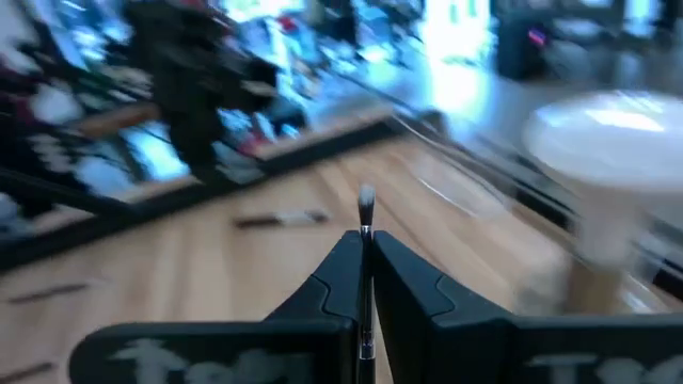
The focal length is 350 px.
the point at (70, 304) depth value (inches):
17.0
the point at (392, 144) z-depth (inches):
24.9
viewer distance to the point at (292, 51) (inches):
141.9
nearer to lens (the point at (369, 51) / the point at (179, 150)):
point at (179, 150)
